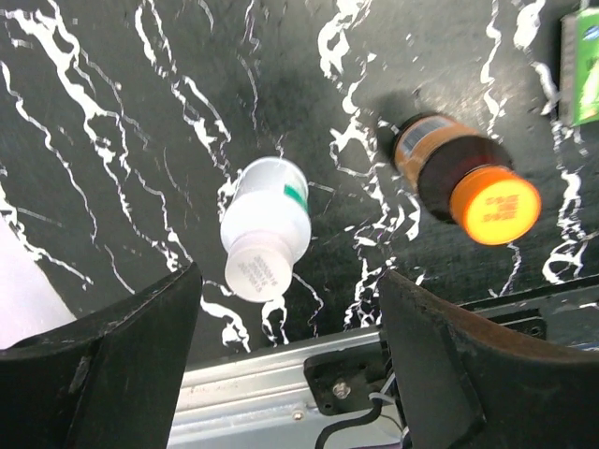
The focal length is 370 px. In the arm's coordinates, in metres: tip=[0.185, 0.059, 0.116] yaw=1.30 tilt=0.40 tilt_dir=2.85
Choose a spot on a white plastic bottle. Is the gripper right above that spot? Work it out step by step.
White plastic bottle: at (265, 226)
Going straight down, the gripper lands at: (288, 267)
Offset right in the image ≈ -0.011 m
Offset up in the image ≈ 0.009 m
Image right, in the arm's axes = (cos(yaw), sin(yaw)) = (cos(1.30), sin(1.30)) = (0.267, 0.964)
Image up, in the arm's axes = (-sin(yaw), cos(yaw)) = (-0.964, 0.267)
Move = offset right × image right + offset up × image up = -0.011 × (0.267, 0.964) + 0.009 × (-0.964, 0.267) = (-0.012, -0.008) m
Goal = tip + move = (0.185, 0.059) + (-0.012, -0.008) = (0.173, 0.051) m
Distance to move = √((-0.012)² + (-0.008)²) = 0.014 m
Lined up (within 0.02 m)? 0.014 < 0.02, so yes
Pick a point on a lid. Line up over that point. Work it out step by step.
Lid: at (493, 203)
Going straight down, the gripper lands at: (288, 267)
Offset right in the image ≈ 0.079 m
Offset up in the image ≈ 0.028 m
Image right, in the arm's axes = (cos(yaw), sin(yaw)) = (cos(1.30), sin(1.30)) = (0.267, 0.964)
Image up, in the arm's axes = (-sin(yaw), cos(yaw)) = (-0.964, 0.267)
Move = offset right × image right + offset up × image up = 0.079 × (0.267, 0.964) + 0.028 × (-0.964, 0.267) = (-0.006, 0.084) m
Goal = tip + move = (0.185, 0.059) + (-0.006, 0.084) = (0.179, 0.143) m
Distance to move = √((-0.006)² + 0.084²) = 0.084 m
Already lined up (within 0.02 m)? 0.084 ≥ 0.02, so no
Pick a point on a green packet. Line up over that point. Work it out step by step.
Green packet: at (578, 75)
Going straight down, the gripper lands at: (288, 267)
Offset right in the image ≈ 0.153 m
Offset up in the image ≈ 0.069 m
Image right, in the arm's axes = (cos(yaw), sin(yaw)) = (cos(1.30), sin(1.30)) = (0.267, 0.964)
Image up, in the arm's axes = (-sin(yaw), cos(yaw)) = (-0.964, 0.267)
Move = offset right × image right + offset up × image up = 0.153 × (0.267, 0.964) + 0.069 × (-0.964, 0.267) = (-0.026, 0.166) m
Goal = tip + move = (0.185, 0.059) + (-0.026, 0.166) = (0.159, 0.225) m
Distance to move = √((-0.026)² + 0.166²) = 0.168 m
Already lined up (within 0.02 m)? 0.168 ≥ 0.02, so no
